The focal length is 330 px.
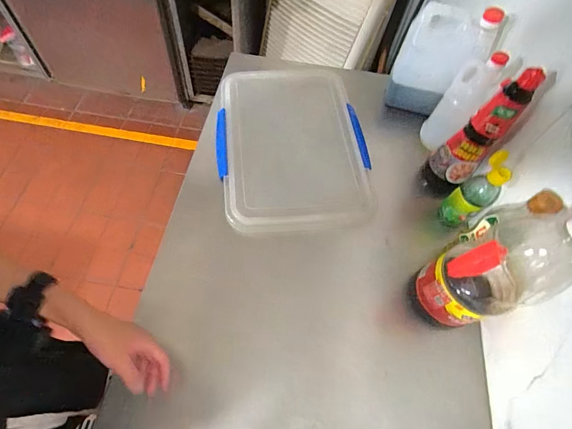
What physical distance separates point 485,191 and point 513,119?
127 mm

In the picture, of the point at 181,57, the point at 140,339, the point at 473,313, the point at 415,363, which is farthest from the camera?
the point at 181,57

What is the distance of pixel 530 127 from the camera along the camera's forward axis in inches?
22.85

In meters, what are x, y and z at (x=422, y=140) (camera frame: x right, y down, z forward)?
(0.317, -0.174, 0.803)

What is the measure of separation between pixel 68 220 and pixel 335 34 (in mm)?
1610

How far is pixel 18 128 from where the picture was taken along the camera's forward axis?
72.61 inches

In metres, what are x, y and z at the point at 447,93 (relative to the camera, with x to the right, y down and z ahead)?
(0.330, -0.249, 0.709)

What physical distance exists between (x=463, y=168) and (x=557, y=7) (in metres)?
0.321

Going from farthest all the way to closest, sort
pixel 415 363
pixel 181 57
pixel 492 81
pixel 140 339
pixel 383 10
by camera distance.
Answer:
pixel 181 57 → pixel 383 10 → pixel 492 81 → pixel 415 363 → pixel 140 339

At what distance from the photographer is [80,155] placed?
186.8 centimetres

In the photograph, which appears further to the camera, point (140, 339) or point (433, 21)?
point (433, 21)

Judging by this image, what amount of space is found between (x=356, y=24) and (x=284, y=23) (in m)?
0.476

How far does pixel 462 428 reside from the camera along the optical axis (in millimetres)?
528

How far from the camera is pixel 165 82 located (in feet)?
5.355

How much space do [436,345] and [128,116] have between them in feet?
6.438

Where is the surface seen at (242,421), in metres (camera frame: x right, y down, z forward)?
(-0.069, 0.326, 0.513)

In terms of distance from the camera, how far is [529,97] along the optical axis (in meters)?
0.563

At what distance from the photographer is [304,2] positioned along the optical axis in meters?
1.618

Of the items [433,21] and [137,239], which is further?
[137,239]

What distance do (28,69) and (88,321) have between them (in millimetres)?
2073

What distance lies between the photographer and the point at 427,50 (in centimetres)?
74.9

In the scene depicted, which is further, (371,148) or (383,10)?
(383,10)

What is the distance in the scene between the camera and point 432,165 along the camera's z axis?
71.8 centimetres
